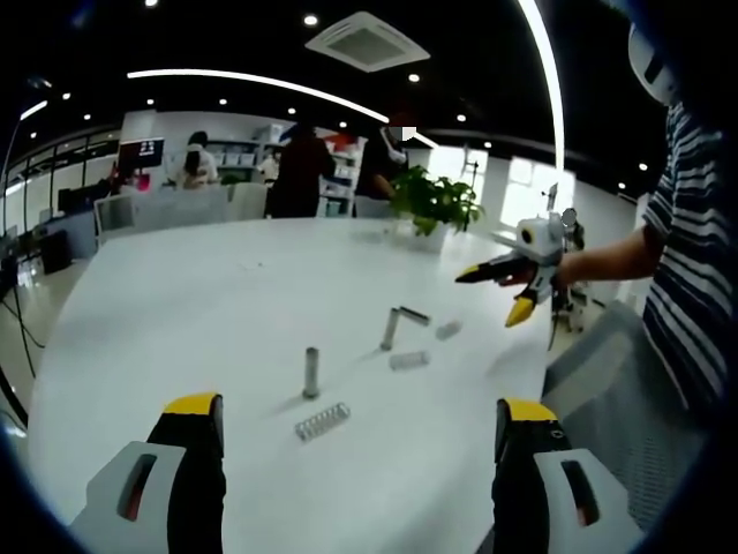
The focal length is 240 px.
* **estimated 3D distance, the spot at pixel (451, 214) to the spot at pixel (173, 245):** 962 millimetres
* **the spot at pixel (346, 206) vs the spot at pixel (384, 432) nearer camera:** the spot at pixel (384, 432)
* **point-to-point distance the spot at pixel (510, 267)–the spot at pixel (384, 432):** 323 millimetres
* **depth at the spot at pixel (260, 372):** 241 millimetres
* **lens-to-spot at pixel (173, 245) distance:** 581 millimetres
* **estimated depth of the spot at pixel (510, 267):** 357 millimetres
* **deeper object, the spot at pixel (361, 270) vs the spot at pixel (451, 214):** the spot at pixel (451, 214)
